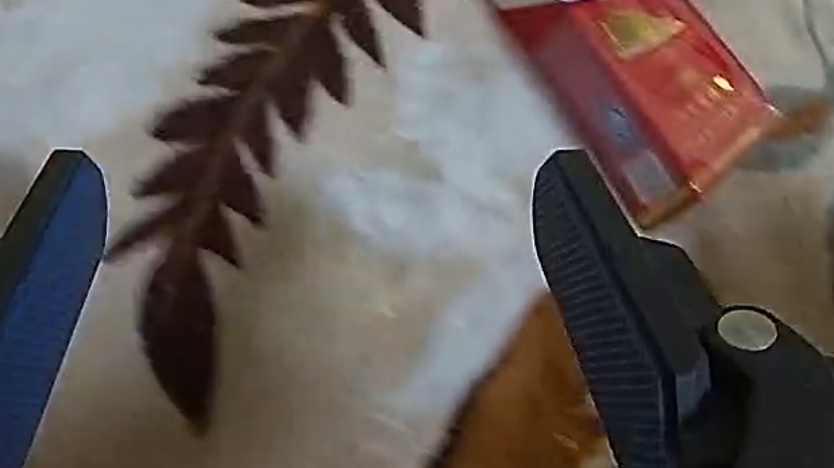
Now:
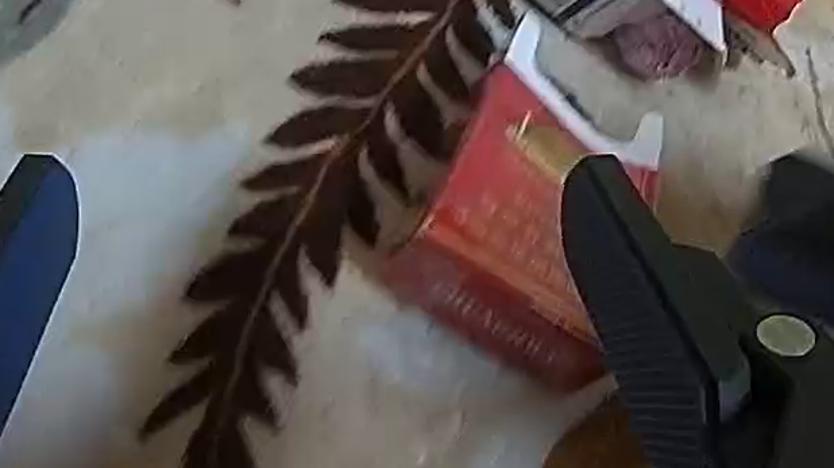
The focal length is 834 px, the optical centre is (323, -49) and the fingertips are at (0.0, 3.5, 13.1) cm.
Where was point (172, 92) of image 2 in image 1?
out of view
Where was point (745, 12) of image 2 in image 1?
out of view
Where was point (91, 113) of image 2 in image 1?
out of view
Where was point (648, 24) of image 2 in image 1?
out of view
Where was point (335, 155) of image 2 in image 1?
[309, 18]
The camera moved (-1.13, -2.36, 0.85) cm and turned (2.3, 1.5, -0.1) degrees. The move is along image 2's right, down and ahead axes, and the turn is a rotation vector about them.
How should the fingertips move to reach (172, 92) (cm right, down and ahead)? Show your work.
Same point in image 1: out of view, so can't triangulate
Depth by eye ≈ 17.6 cm
Right of the camera = (x - centre x) × depth / focal length = (172 - 323) × 17.6 / 834 = -3.2 cm
Down from the camera = (y - centre y) × depth / focal length = (92 - (-49)) × 17.6 / 834 = 3.0 cm
From the fingertips = (right, down, depth) - fingertips = (-3.2, 3.0, 17.6) - (0.0, 3.5, 13.1) = (-3.2, -0.5, 4.5) cm
Would closing now pinch that exact spot? no
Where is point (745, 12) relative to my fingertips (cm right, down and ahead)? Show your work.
Same point in image 1: out of view, so can't triangulate
Depth by eye ≈ 25.4 cm
Right of the camera ≈ 14.2 cm
Down from the camera ≈ 2.0 cm
From the fingertips = (right, down, depth) - fingertips = (14.2, 2.0, 25.4) - (0.0, 3.5, 13.1) = (14.2, -1.5, 12.3) cm
Would closing now pinch that exact spot? no
